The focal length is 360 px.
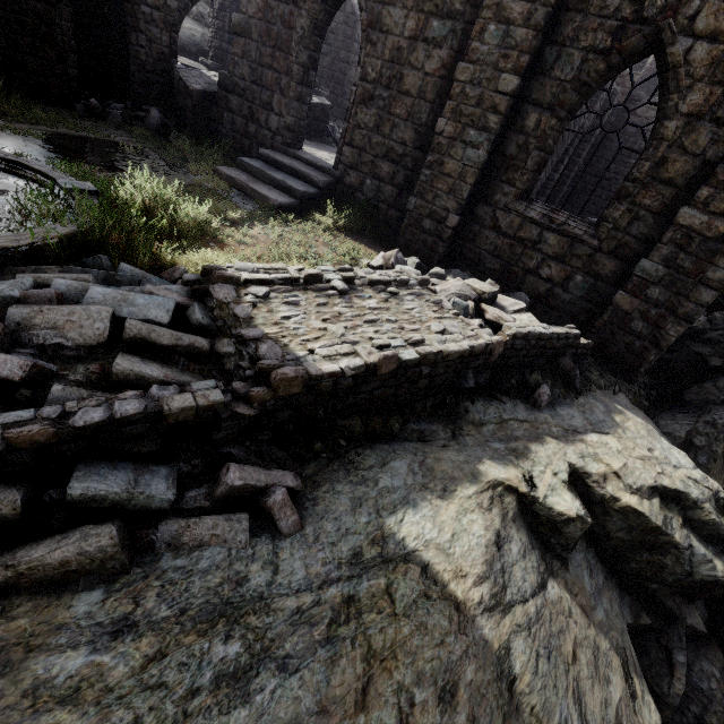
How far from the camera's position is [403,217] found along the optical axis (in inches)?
373

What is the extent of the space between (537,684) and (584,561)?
235 cm

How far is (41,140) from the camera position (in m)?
7.88

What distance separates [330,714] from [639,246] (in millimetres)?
8611

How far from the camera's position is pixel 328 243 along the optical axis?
8344mm

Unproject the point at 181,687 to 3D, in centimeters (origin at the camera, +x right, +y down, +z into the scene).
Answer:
(-99, 179, 199)

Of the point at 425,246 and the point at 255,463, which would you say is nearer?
the point at 255,463

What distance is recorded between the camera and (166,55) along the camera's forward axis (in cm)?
1191

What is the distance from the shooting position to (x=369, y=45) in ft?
28.0

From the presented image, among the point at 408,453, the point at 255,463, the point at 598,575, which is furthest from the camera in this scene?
the point at 598,575

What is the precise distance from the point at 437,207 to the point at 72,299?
24.5ft

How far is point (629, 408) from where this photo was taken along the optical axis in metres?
6.75

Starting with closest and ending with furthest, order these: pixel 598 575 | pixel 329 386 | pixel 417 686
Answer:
pixel 417 686 < pixel 329 386 < pixel 598 575

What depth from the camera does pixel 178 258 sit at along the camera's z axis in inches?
208

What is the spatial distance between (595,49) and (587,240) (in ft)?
10.8

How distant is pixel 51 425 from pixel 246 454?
137 cm

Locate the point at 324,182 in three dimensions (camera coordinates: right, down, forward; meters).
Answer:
(-1.01, -4.79, 9.67)

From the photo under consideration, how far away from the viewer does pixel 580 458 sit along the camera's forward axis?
5.01 meters

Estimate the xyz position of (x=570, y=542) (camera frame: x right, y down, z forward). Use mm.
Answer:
(2435, 2105, 4223)

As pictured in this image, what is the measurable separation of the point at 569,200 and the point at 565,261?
20.2 metres

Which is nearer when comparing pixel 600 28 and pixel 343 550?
pixel 343 550

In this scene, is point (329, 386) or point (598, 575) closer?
point (329, 386)

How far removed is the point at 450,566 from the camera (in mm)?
3049
